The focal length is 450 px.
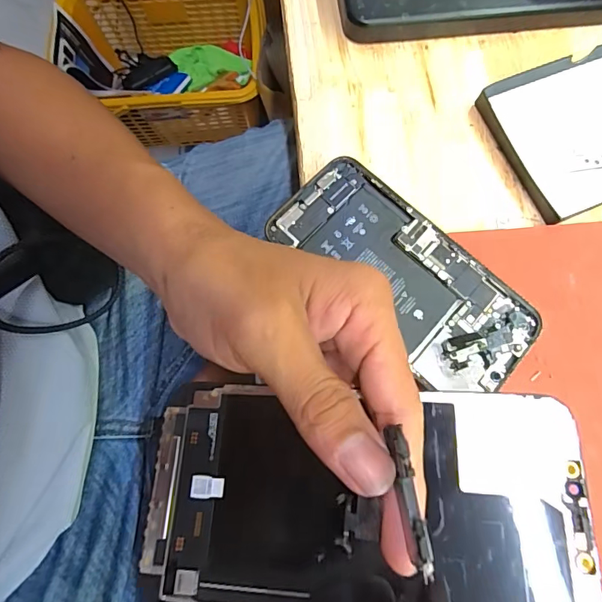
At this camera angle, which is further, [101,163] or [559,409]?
[101,163]

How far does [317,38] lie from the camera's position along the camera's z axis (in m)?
0.305

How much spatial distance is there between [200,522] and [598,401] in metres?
0.214

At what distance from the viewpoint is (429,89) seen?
11.63 inches

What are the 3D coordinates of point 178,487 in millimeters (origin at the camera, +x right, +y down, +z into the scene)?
(-46, 68, 191)

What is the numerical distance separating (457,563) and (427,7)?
1.036ft

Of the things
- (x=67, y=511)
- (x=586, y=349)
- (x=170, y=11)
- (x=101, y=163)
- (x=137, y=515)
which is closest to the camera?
(x=101, y=163)

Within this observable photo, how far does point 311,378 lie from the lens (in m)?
0.153

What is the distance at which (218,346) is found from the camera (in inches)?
6.21

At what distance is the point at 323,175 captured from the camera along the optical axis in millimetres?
276

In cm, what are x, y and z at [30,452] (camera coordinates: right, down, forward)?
(-18.0, 9.6, 33.8)

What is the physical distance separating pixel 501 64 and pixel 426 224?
151 millimetres

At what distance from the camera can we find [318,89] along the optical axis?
0.297m

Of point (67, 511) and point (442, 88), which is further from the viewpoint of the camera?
point (67, 511)

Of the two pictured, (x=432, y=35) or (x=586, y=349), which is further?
(x=432, y=35)

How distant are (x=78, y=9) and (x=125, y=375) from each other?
2.236ft

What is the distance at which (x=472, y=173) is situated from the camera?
28.4cm

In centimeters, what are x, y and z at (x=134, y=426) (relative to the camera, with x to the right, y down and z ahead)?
(-14.1, 10.2, 42.2)

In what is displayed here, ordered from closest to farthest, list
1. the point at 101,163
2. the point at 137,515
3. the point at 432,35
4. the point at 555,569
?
the point at 555,569, the point at 101,163, the point at 432,35, the point at 137,515

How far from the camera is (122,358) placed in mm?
421

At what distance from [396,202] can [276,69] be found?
0.520 meters

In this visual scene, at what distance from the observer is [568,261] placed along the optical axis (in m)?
0.261

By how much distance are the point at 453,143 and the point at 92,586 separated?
16.47 inches
